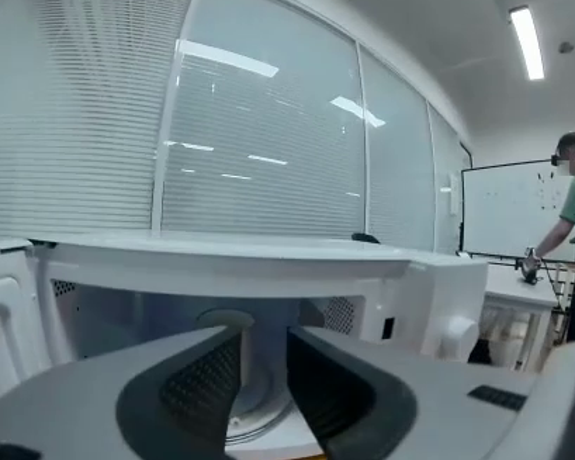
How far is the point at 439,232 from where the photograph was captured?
190.9cm

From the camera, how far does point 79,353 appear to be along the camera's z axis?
13.9 cm

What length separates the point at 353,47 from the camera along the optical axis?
122.0 cm

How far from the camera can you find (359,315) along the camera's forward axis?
18.8 centimetres

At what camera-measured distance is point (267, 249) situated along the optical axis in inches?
7.93

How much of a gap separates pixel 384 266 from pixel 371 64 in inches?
71.09

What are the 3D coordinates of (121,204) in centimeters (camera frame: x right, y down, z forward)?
(-54.6, -8.3, 57.6)

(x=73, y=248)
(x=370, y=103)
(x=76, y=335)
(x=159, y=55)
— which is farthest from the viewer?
(x=370, y=103)

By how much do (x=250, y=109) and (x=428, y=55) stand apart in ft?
9.577

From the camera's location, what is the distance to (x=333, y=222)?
108.6 centimetres

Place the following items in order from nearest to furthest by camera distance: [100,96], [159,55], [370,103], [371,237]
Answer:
[100,96] < [159,55] < [371,237] < [370,103]

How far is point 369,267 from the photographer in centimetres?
17.9

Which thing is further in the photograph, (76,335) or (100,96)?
(100,96)

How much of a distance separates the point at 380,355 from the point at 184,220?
0.740 metres

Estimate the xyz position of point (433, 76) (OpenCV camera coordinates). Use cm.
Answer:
(189.4, -189.2, 208.1)

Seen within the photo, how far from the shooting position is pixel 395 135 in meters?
1.442

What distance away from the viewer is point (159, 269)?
13.8 cm

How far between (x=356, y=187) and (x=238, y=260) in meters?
1.146

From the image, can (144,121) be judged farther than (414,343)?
Yes

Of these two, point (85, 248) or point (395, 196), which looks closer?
point (85, 248)

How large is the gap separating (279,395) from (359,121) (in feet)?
4.530

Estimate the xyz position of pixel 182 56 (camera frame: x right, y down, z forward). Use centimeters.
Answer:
(-40.4, -70.0, 64.1)

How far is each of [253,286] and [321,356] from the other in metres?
0.085
